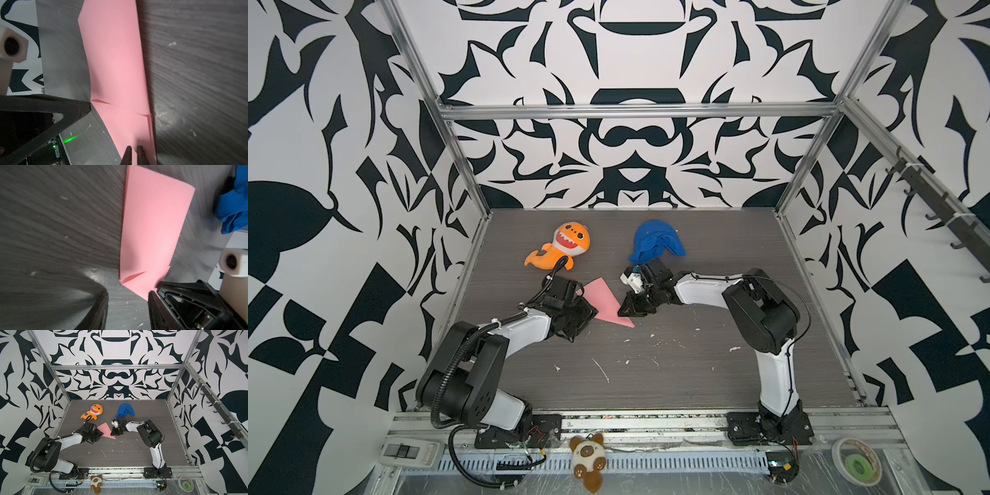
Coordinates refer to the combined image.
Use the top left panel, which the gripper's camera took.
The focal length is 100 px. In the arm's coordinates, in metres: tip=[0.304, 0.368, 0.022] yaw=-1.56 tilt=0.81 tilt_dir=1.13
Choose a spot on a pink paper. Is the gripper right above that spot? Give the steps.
Pink paper: at (117, 63)
Going straight down, the gripper lands at: (137, 148)
Gap right in the picture ≈ -0.012 m
Gap up in the picture ≈ 0.074 m
Picture right, in the arm's axes = (cos(yaw), sin(yaw)) = (cos(-1.56), sin(-1.56)) = (0.011, -1.000)
Picture up, in the arm's axes = (-sin(yaw), cos(yaw)) = (1.000, 0.011)
Move = gap right × picture right + gap up × picture up = -0.012 × (0.011, -1.000) + 0.074 × (1.000, 0.011) = (0.074, 0.013) m
Target = tip + move = (0.304, 0.368) + (0.074, 0.013) = (0.378, 0.381) m
Distance to move = √(0.074² + 0.013²) = 0.075 m
Lined up (within 0.02 m)? 0.075 ≥ 0.02, so no
